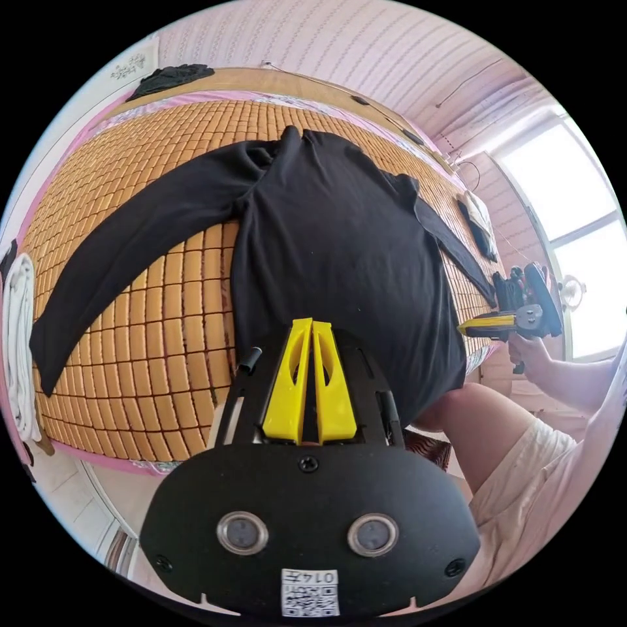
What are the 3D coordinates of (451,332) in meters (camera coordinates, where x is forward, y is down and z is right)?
(0.342, 0.026, 0.297)

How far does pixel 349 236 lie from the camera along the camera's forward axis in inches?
10.81

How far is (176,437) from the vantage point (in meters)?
0.142

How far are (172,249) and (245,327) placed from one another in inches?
5.45

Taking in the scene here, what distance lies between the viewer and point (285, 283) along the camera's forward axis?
22.1cm

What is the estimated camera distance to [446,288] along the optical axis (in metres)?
0.359

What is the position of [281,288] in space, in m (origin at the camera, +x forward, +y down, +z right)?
(0.217, -0.038, -0.042)

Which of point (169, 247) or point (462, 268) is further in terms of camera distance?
point (462, 268)

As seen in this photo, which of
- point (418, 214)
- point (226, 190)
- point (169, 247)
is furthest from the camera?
point (418, 214)

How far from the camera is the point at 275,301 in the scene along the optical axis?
21.1 centimetres

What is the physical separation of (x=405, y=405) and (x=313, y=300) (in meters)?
0.222

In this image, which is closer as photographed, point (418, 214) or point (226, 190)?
point (226, 190)

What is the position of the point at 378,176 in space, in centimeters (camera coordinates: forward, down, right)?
(34.8, -34.4, 14.9)

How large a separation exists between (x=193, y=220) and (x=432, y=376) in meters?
0.446

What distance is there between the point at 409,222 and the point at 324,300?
1.023 feet

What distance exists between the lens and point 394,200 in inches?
14.21

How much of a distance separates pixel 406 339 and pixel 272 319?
0.699ft

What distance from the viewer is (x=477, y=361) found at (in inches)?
16.23

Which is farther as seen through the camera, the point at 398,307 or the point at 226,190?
the point at 398,307

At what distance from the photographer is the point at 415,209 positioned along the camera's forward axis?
388mm

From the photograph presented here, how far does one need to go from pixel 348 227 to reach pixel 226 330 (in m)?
0.239

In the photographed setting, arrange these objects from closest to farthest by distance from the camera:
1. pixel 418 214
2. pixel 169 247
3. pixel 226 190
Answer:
pixel 169 247
pixel 226 190
pixel 418 214

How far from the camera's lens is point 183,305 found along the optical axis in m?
0.174
